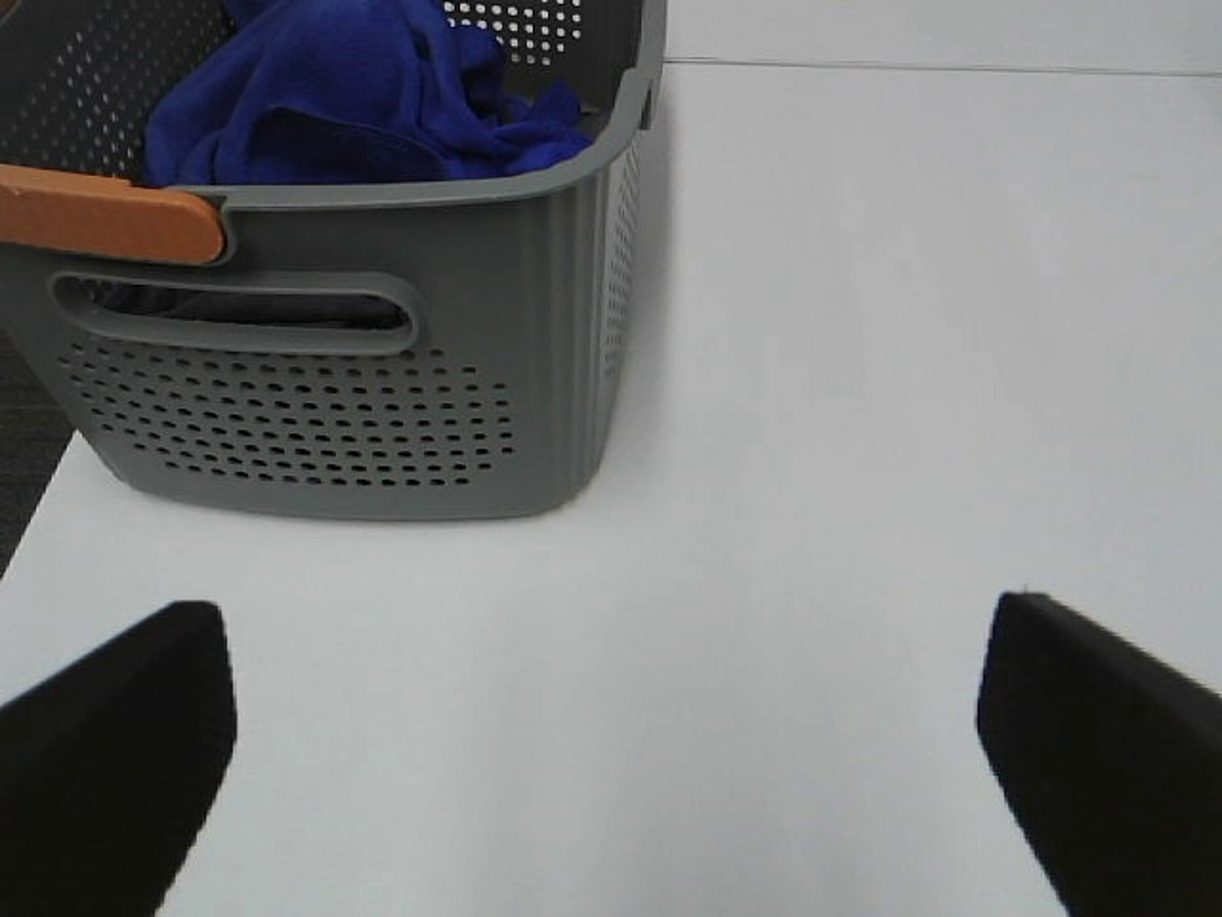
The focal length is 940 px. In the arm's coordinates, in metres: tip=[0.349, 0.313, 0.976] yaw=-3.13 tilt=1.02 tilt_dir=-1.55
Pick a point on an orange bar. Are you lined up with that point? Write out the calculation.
Orange bar: pixel (105, 214)
Going straight down, the gripper lands: below the picture
Gap right in the picture ~ -0.144 m
Gap up in the picture ~ 0.166 m
Picture right, in the arm's axes = (cos(yaw), sin(yaw)) = (cos(-3.13), sin(-3.13)) = (-1.000, -0.012)
Picture up, in the arm's axes = (-sin(yaw), cos(yaw)) = (0.012, -1.000)
Move = gap right * picture right + gap up * picture up = -0.144 * (-1.000, -0.012) + 0.166 * (0.012, -1.000) = (0.146, -0.164) m
Target = tip + move = (0.349, 0.313) + (0.146, -0.164) = (0.495, 0.149) m
Distance to move = sqrt(0.146**2 + (-0.164)**2) = 0.220 m
Lined up (within 0.02 m)? 0.220 >= 0.02, so no
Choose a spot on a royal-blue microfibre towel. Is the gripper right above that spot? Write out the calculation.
Royal-blue microfibre towel: pixel (344, 96)
Going straight down, the gripper lands: below the picture
Gap right in the picture ~ -0.133 m
Gap up in the picture ~ 0.379 m
Picture right, in the arm's axes = (cos(yaw), sin(yaw)) = (cos(-3.13), sin(-3.13)) = (-1.000, -0.012)
Picture up, in the arm's axes = (-sin(yaw), cos(yaw)) = (0.012, -1.000)
Move = gap right * picture right + gap up * picture up = -0.133 * (-1.000, -0.012) + 0.379 * (0.012, -1.000) = (0.138, -0.377) m
Target = tip + move = (0.349, 0.313) + (0.138, -0.377) = (0.487, -0.064) m
Distance to move = sqrt(0.138**2 + (-0.377)**2) = 0.401 m
Lined up (within 0.02 m)? 0.401 >= 0.02, so no
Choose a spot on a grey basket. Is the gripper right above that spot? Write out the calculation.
Grey basket: pixel (382, 402)
Going straight down, the gripper lands: below the picture
Gap right in the picture ~ -0.082 m
Gap up in the picture ~ 0.172 m
Picture right, in the arm's axes = (cos(yaw), sin(yaw)) = (cos(-3.13), sin(-3.13)) = (-1.000, -0.012)
Picture up, in the arm's axes = (-sin(yaw), cos(yaw)) = (0.012, -1.000)
Move = gap right * picture right + gap up * picture up = -0.082 * (-1.000, -0.012) + 0.172 * (0.012, -1.000) = (0.084, -0.171) m
Target = tip + move = (0.349, 0.313) + (0.084, -0.171) = (0.433, 0.142) m
Distance to move = sqrt(0.084**2 + (-0.171)**2) = 0.191 m
Lined up (within 0.02 m)? 0.191 >= 0.02, so no
